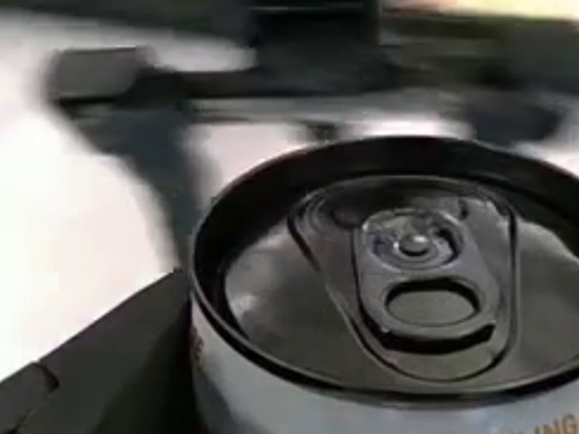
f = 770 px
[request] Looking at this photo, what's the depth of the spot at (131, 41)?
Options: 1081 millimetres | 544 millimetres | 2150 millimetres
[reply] 544 millimetres
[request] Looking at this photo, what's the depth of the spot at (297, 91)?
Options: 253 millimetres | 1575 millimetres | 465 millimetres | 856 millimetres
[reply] 253 millimetres
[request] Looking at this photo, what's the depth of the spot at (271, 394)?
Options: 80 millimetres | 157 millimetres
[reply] 80 millimetres
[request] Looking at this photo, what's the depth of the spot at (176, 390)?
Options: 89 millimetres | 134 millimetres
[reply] 89 millimetres
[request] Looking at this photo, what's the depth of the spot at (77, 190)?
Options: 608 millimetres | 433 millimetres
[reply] 433 millimetres
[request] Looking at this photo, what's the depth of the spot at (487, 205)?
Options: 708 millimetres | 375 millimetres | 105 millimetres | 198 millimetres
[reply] 105 millimetres
